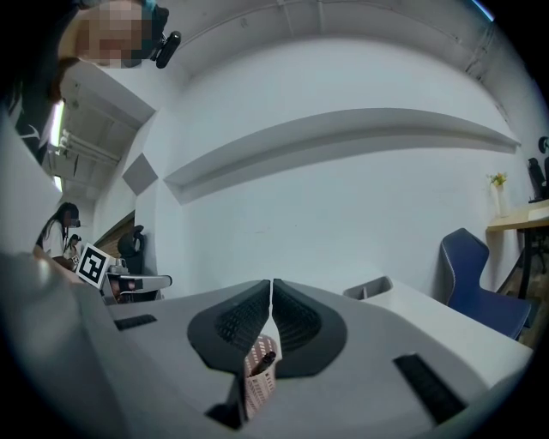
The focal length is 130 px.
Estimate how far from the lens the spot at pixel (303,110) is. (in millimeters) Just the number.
496
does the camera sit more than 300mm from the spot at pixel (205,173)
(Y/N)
Y.
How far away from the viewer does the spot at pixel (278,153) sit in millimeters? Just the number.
683
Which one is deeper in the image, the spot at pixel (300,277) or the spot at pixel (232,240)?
spot at pixel (232,240)
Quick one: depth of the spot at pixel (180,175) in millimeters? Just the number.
726
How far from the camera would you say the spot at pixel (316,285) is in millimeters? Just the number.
544
